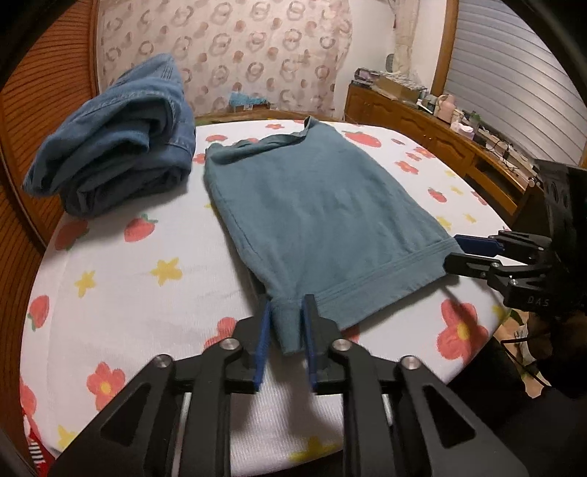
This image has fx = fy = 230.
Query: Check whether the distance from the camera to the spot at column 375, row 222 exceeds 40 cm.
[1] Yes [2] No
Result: 2
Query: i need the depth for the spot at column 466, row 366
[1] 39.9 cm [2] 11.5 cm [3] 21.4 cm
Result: 2
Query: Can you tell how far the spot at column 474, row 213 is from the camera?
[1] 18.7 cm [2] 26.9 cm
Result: 2
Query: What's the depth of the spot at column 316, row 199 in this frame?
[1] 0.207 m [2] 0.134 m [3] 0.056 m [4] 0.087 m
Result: 1
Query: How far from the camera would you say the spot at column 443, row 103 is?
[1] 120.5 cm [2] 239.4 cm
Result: 1
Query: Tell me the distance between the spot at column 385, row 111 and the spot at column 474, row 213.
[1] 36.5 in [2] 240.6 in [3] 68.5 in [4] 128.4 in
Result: 3
